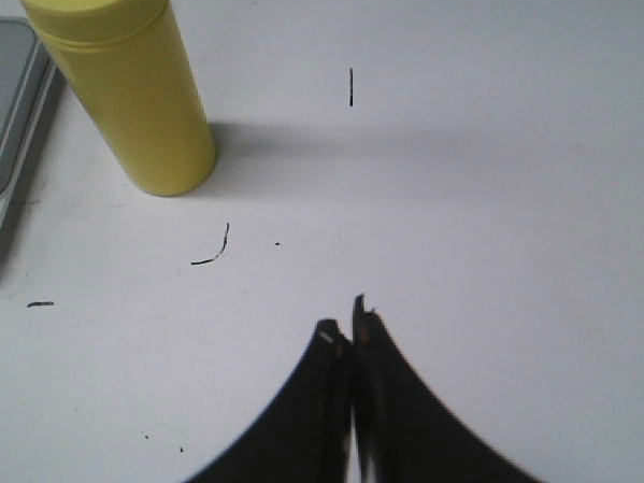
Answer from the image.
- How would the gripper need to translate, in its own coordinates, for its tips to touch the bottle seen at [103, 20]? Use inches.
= left: 4.1 / up: 2.7 / forward: 5.8
